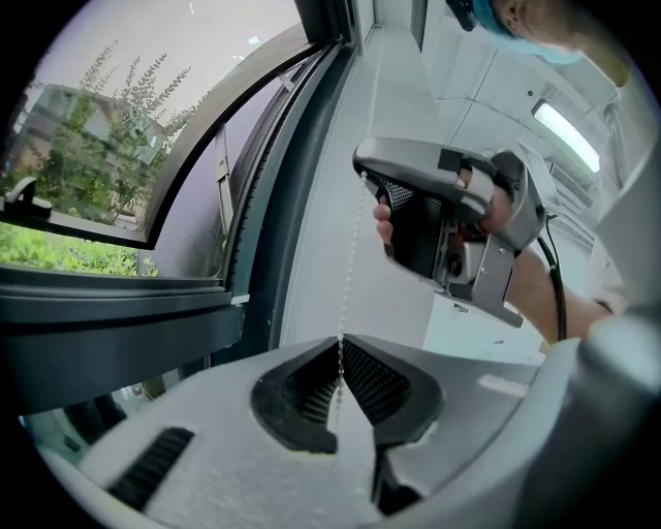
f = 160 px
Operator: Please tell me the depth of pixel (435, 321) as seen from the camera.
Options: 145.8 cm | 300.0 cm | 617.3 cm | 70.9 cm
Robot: 145.8 cm
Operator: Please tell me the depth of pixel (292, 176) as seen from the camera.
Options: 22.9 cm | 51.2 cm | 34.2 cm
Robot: 22.9 cm
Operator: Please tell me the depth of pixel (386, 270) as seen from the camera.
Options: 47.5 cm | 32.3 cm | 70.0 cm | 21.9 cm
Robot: 21.9 cm
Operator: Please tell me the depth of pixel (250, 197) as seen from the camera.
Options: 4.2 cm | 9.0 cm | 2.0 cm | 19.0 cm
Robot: 19.0 cm
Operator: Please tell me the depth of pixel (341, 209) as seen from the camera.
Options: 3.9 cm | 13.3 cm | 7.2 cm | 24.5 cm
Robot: 24.5 cm
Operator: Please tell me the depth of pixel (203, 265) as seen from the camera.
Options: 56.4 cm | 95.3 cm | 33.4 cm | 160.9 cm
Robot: 33.4 cm
